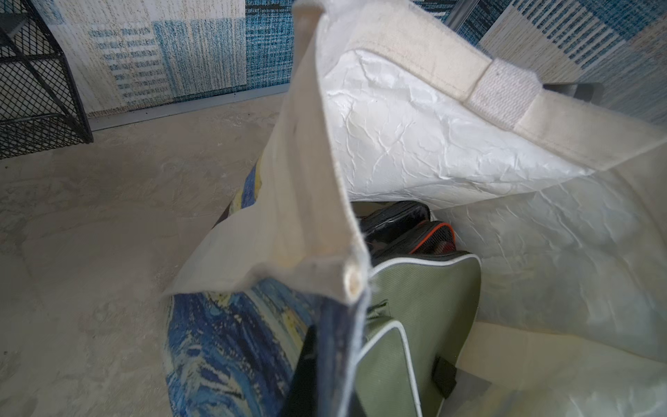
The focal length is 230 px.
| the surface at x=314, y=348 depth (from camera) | 8 cm. |
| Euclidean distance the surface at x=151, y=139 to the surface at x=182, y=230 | 14 cm. |
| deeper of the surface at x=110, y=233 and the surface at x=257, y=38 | The surface at x=257, y=38. |
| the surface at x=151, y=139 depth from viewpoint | 34 cm. |
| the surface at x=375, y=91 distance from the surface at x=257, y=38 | 34 cm. |
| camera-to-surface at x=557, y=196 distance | 20 cm. |
